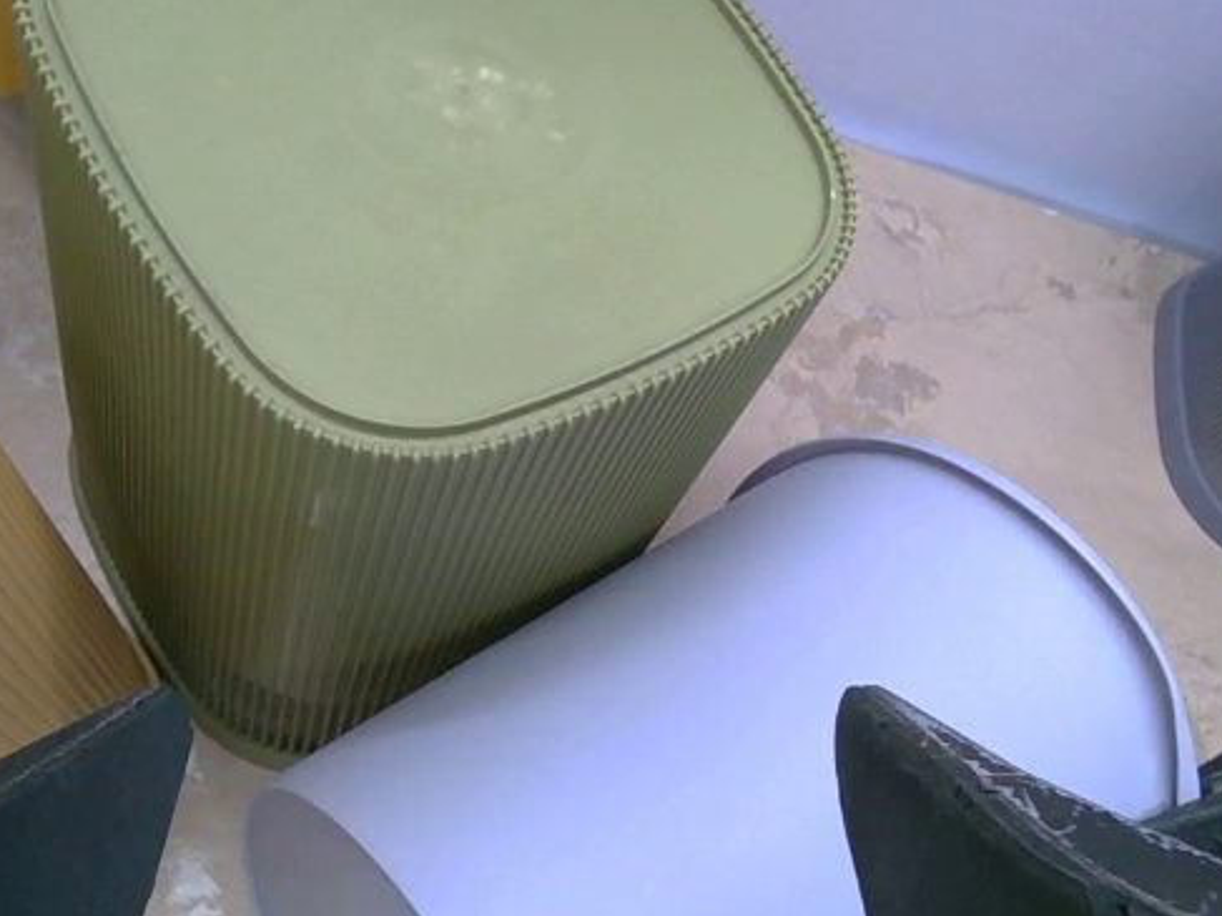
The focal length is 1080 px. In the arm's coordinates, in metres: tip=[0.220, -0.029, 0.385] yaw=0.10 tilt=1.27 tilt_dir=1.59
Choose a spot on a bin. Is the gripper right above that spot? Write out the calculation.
Bin: at (558, 879)
Spot straight below the gripper: (383, 851)
Error right in the image ~ 0.045 m
Error up in the image ~ -0.008 m
Image right, in the arm's axes = (cos(yaw), sin(yaw)) = (cos(0.10), sin(0.10)) = (0.995, 0.100)
Image up, in the arm's axes = (-sin(yaw), cos(yaw)) = (-0.100, 0.995)
Move = error right * image right + error up * image up = 0.045 * (0.995, 0.100) + (-0.008) * (-0.100, 0.995) = (0.046, -0.003) m
Goal = tip + move = (0.220, -0.029) + (0.046, -0.003) = (0.266, -0.032) m
Distance to move = sqrt(0.046**2 + (-0.003)**2) = 0.046 m
Lined up (within 0.02 m)? 0.046 >= 0.02, so no
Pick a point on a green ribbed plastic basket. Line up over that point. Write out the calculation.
Green ribbed plastic basket: at (447, 179)
Spot straight below the gripper: (383, 851)
Error right in the image ~ -0.004 m
Error up in the image ~ 0.156 m
Image right, in the arm's axes = (cos(yaw), sin(yaw)) = (cos(0.10), sin(0.10)) = (0.995, 0.100)
Image up, in the arm's axes = (-sin(yaw), cos(yaw)) = (-0.100, 0.995)
Move = error right * image right + error up * image up = -0.004 * (0.995, 0.100) + 0.156 * (-0.100, 0.995) = (-0.020, 0.155) m
Goal = tip + move = (0.220, -0.029) + (-0.020, 0.155) = (0.200, 0.126) m
Distance to move = sqrt((-0.020)**2 + 0.155**2) = 0.156 m
Lined up to begin with (within 0.02 m)? 0.156 >= 0.02, so no
